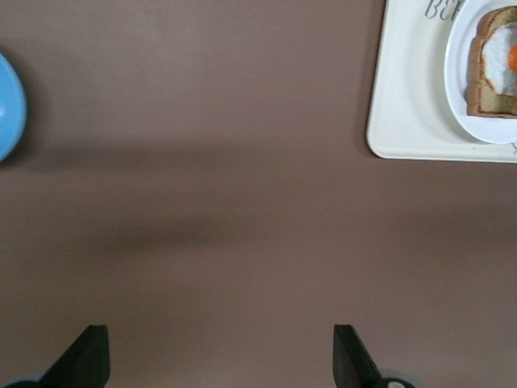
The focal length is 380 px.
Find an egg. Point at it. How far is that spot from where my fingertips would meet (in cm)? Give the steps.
Where the fingertips would meet: pixel (222, 333), depth ~ 16.4 cm
Egg: pixel (500, 46), depth ~ 47.5 cm
Forward = object depth - fingertip depth = 47.5 - 16.4 = 31.1 cm
Right of the fingertips ~ 33.0 cm
Down from the fingertips ~ -24.2 cm
Total distance = sqrt(forward**2 + right**2 + down**2) = sqrt(31.1**2 + 33.0**2 + (-24.2)**2) = 51.4 cm
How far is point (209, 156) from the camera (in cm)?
44.9
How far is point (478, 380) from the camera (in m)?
0.686
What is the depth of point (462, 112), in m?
0.509
